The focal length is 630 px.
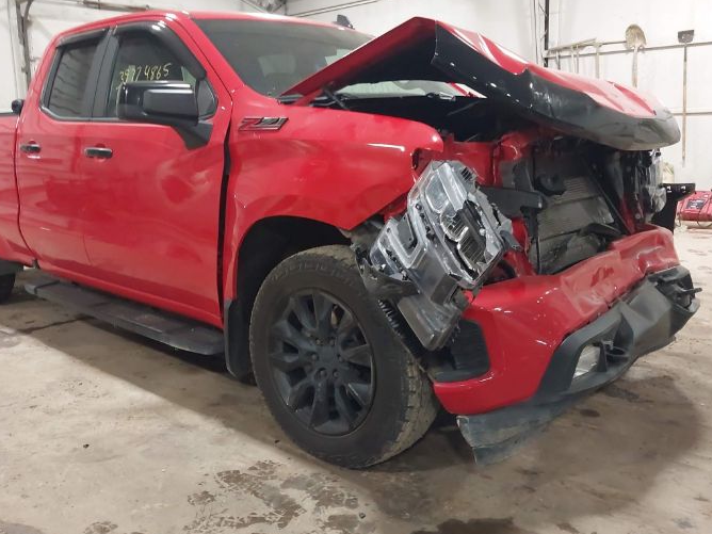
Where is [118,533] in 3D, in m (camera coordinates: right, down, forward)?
(-0.75, 0.84, 2.00)

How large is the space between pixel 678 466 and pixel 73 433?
7.85 ft

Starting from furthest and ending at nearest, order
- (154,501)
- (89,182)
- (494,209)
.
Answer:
1. (89,182)
2. (154,501)
3. (494,209)

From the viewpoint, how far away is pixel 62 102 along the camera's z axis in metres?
3.33

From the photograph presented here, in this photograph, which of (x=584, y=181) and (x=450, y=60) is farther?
(x=584, y=181)

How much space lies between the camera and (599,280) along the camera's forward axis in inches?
86.4

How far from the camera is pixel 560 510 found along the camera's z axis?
214cm

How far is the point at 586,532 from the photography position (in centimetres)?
203

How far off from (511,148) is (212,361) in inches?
83.4

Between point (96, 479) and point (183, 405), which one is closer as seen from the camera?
point (96, 479)

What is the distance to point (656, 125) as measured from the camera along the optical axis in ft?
7.61

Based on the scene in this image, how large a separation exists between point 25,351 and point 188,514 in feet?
6.90

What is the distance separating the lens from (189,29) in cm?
271

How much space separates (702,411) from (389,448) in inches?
62.5

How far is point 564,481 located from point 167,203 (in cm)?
188

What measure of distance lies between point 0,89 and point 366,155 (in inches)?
349

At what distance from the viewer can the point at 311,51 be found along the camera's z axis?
3035 millimetres

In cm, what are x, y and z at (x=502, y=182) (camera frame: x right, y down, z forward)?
(46, -27, 203)

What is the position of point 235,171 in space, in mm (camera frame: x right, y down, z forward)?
(-465, -369, 2396)

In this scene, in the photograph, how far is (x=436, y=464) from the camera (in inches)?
94.8

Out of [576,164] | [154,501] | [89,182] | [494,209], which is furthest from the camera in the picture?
[89,182]

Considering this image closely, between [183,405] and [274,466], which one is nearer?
[274,466]

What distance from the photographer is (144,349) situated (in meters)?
3.64
